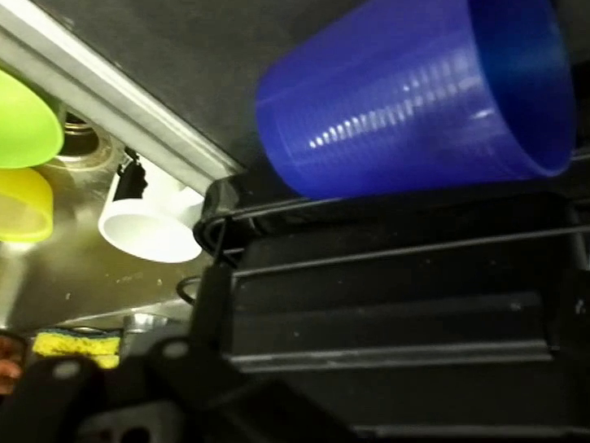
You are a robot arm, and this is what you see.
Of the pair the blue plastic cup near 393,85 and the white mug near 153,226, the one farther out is the white mug.
